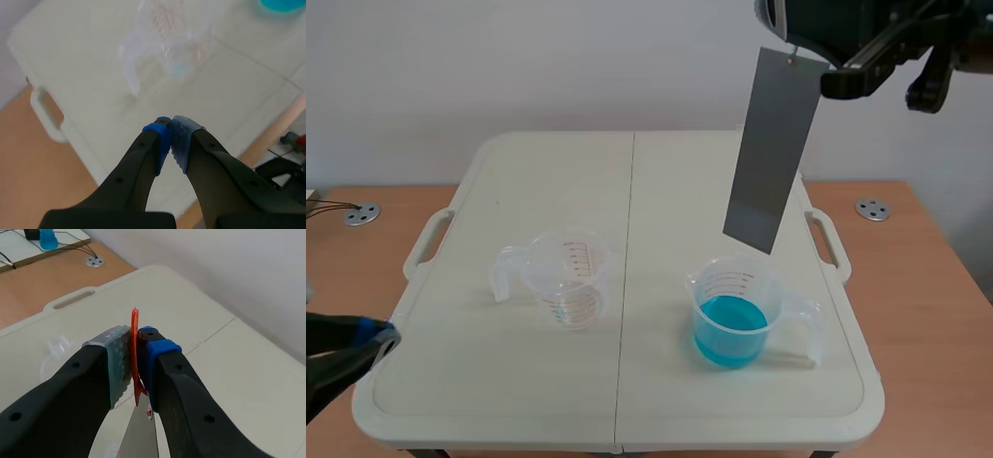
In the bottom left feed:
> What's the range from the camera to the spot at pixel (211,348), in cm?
The camera is 55.5 centimeters from the spot at pixel (211,348).
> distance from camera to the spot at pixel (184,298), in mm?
I'd say 644 millimeters.
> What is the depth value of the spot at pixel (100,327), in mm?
Roughly 557 millimeters from the viewpoint.
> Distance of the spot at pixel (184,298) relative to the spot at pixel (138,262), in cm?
approx 44.3 centimeters
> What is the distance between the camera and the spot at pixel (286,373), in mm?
538 millimeters.
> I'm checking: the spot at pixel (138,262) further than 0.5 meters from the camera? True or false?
True.
